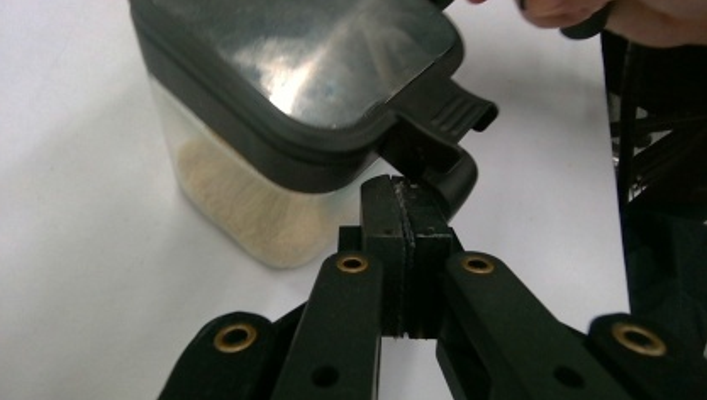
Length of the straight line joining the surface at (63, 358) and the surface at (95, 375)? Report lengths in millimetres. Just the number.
12
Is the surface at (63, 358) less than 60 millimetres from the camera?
nope
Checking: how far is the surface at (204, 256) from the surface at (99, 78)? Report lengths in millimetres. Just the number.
104
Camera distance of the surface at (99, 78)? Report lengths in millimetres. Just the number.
172
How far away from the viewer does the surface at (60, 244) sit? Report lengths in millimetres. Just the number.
135
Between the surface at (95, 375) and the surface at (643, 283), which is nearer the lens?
surface at (95, 375)
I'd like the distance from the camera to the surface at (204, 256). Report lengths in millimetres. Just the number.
146
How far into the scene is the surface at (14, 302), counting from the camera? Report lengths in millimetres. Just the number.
123
